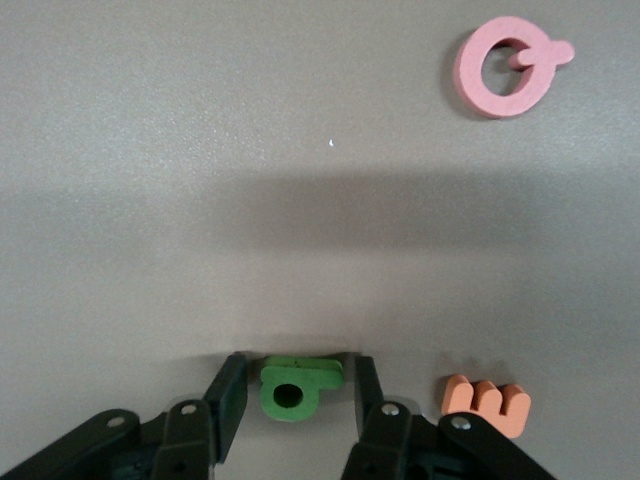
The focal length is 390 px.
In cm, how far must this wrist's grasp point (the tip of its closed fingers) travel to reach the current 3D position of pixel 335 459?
3.5

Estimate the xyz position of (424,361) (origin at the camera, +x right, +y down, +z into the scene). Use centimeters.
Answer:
(4.2, 4.8, 16.0)

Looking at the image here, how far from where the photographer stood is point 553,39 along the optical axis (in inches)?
5.47

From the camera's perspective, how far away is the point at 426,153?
5.71 inches

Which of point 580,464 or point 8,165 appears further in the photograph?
point 580,464

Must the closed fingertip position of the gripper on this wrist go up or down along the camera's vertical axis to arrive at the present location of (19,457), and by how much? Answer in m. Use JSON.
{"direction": "down", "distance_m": 0.029}

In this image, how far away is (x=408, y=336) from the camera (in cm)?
15.8

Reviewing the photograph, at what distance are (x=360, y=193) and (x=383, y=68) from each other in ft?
0.15

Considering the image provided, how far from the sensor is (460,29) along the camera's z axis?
138mm

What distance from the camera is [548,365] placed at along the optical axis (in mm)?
161

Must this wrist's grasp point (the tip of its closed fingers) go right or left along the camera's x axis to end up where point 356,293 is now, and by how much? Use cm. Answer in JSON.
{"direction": "right", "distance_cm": 2.4}

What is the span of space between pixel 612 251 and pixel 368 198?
3.94 inches

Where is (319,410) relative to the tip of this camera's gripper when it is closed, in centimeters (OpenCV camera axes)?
(0.9, 0.8, -0.1)

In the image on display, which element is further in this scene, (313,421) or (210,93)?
(313,421)

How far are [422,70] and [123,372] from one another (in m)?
0.17

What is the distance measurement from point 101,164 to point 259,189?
60 mm

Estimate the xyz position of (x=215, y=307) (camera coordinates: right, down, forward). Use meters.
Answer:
(-0.043, 0.025, 0.155)

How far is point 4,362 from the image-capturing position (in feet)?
0.52

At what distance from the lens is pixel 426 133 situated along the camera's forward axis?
144 mm

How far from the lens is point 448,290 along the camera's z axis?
0.507ft

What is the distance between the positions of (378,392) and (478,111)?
10.5cm

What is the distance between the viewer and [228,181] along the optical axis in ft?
0.48

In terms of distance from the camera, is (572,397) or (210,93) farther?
(572,397)

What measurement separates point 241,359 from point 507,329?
10.9 cm

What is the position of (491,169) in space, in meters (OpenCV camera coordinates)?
(0.064, -0.028, 0.146)
